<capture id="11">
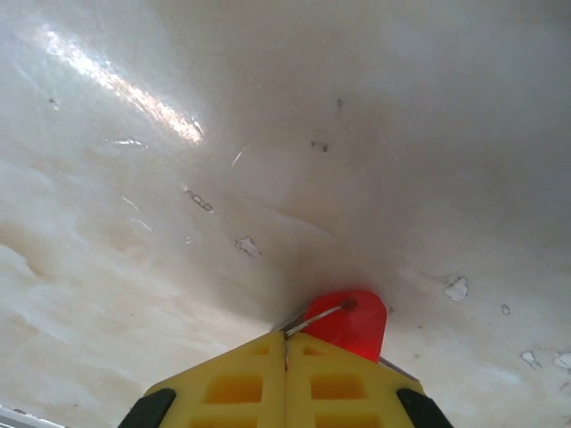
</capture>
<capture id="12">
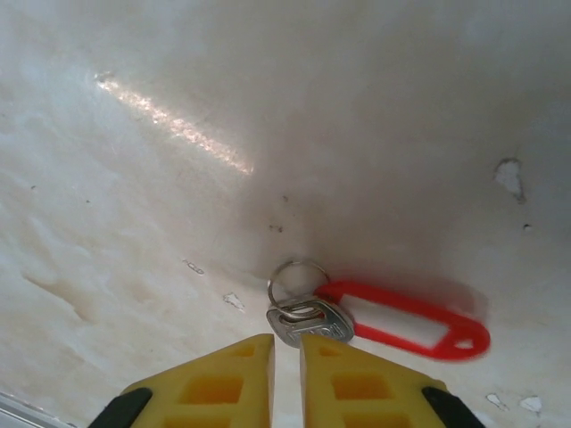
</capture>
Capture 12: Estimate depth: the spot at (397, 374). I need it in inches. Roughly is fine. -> 3 in
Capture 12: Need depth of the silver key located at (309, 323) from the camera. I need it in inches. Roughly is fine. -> 4 in
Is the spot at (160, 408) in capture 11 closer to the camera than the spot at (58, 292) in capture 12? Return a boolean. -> true
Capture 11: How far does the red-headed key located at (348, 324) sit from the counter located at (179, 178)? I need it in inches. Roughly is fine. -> 2 in
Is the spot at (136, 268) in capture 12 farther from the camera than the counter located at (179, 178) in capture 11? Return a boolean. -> true
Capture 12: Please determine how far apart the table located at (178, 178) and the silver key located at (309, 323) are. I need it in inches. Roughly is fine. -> 2 in
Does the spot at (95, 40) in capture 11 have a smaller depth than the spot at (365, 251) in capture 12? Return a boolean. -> true
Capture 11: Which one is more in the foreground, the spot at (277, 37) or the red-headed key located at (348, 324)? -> the spot at (277, 37)
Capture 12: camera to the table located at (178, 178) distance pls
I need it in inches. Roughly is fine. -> 4 in
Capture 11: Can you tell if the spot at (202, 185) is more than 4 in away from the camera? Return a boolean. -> false
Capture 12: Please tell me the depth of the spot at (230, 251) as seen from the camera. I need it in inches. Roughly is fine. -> 4 in
